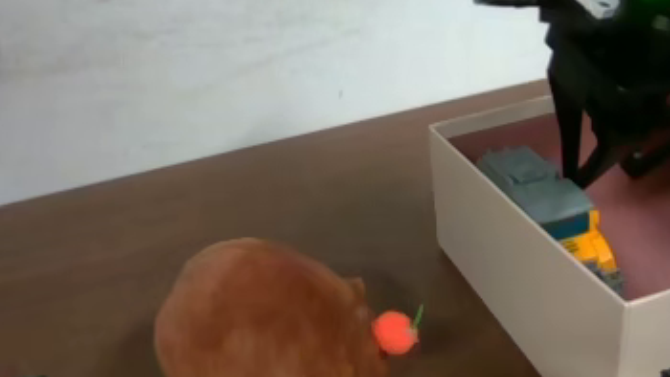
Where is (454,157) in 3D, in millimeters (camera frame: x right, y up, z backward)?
(70, 18, -361)

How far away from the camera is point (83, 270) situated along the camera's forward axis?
47.6cm

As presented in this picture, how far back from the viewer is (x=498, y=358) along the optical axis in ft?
1.093

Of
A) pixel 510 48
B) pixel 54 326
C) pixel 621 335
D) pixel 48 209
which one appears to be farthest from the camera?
pixel 510 48

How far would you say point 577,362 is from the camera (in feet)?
0.912

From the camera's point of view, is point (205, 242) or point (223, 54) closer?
point (205, 242)

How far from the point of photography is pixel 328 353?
0.287m

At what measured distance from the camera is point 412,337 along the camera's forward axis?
303mm

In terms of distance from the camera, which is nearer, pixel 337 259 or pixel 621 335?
pixel 621 335

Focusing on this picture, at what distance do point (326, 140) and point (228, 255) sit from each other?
33.4 cm

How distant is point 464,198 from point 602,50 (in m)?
0.111

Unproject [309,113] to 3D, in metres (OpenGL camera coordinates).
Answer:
(-0.025, 0.075, -0.629)

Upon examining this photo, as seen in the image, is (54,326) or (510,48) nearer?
(54,326)

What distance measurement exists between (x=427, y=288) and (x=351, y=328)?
0.114m

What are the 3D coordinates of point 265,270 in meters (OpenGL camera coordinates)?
(-0.032, -0.038, -0.290)

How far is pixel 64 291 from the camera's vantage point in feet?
1.491

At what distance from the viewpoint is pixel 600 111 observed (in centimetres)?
30.5

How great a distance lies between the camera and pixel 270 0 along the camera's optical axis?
57.2 cm

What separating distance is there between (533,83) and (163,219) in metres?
0.412

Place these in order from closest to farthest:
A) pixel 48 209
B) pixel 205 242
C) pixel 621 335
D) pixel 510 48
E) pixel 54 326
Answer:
pixel 621 335 < pixel 54 326 < pixel 205 242 < pixel 48 209 < pixel 510 48

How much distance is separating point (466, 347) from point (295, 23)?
14.19 inches

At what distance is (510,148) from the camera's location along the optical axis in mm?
406

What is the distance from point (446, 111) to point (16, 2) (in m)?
0.404
